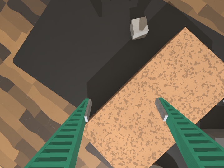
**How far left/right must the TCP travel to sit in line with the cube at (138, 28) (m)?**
right 0.035 m

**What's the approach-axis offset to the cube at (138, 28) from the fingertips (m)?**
about 0.126 m

